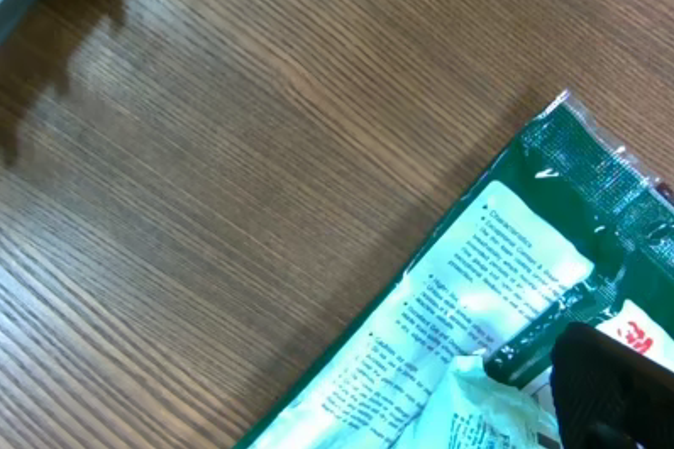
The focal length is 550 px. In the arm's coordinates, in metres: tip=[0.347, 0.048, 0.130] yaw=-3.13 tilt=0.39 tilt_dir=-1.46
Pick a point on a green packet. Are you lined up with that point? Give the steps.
Green packet: at (566, 244)
Where the gripper would land: (284, 219)
Error right in the picture ≈ 0.115 m
Error up in the picture ≈ -0.007 m
Picture right, in the arm's axes = (cos(yaw), sin(yaw)) = (cos(-3.13), sin(-3.13)) = (-1.000, -0.012)
Picture up, in the arm's axes = (-sin(yaw), cos(yaw)) = (0.012, -1.000)
Move = error right · picture right + error up · picture up = 0.115 · (-1.000, -0.012) + (-0.007) · (0.012, -1.000) = (-0.115, 0.006) m
Target = tip + move = (0.347, 0.048) + (-0.115, 0.006) = (0.232, 0.054) m
Distance to move = √((-0.115)² + 0.006²) = 0.115 m
Lined up (within 0.02 m)? 0.115 ≥ 0.02, so no
